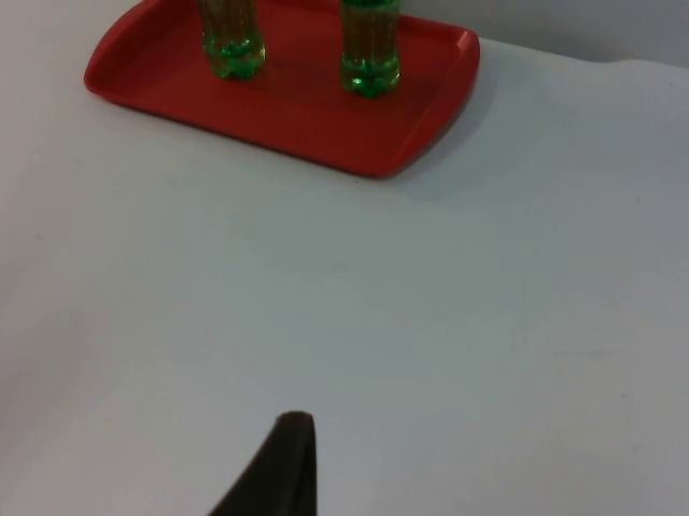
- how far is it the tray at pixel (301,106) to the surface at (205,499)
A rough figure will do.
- Just about 16 inches.
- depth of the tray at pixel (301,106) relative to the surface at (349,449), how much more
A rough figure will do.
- 9 inches more distance.
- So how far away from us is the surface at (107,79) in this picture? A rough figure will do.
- The depth is 27 inches.
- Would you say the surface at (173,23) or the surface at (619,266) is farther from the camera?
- The surface at (173,23), I'd say.
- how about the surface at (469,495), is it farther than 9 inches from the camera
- yes
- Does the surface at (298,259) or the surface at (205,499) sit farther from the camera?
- The surface at (298,259) sits farther back.
